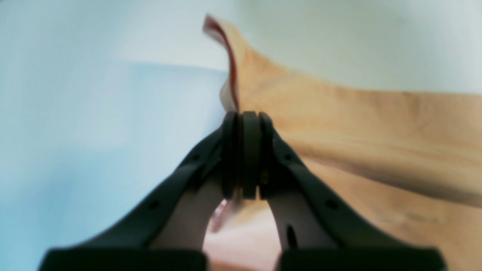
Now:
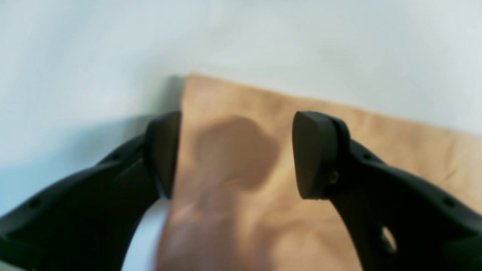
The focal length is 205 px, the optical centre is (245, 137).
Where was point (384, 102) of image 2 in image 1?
[341, 78]
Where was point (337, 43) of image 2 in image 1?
[299, 38]
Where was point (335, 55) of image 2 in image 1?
[297, 48]
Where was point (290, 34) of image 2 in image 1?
[260, 38]
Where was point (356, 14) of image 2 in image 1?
[316, 11]
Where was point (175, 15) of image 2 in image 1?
[180, 41]
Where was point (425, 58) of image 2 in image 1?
[384, 36]
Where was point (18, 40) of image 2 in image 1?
[96, 72]
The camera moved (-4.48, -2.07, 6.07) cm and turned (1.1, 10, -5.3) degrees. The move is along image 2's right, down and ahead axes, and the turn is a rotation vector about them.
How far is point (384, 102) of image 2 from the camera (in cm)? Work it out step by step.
Match in image 1: (341, 78)
Lens distortion: small
With the camera's turn undone = (341, 78) rotated by (-1.1, -10, 5.3) degrees = (304, 93)
Disparity in x = 304 - 384 = -80 px
Pixels from centre = 304 - 245 = 59 px
Depth = (focal length * move right - pixels from centre * move ahead) / disparity = (205 * (-4.48) - 59 * 6.07) / (-80) = (-918.4 - 358.13) / (-80) = -1276.53 / (-80) = 16.0 cm
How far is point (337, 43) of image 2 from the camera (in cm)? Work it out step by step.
Match in image 1: (299, 38)
Lens distortion: small
With the camera's turn undone = (299, 38) rotated by (-1.1, -10, 5.3) degrees = (270, 50)
Disparity in x = 270 - 337 = -67 px
Pixels from centre = 270 - 245 = 25 px
Depth = (focal length * move right - pixels from centre * move ahead) / disparity = (205 * (-4.48) - 25 * 6.07) / (-67) = (-918.4 - 151.75) / (-67) = -1070.15 / (-67) = 16.0 cm
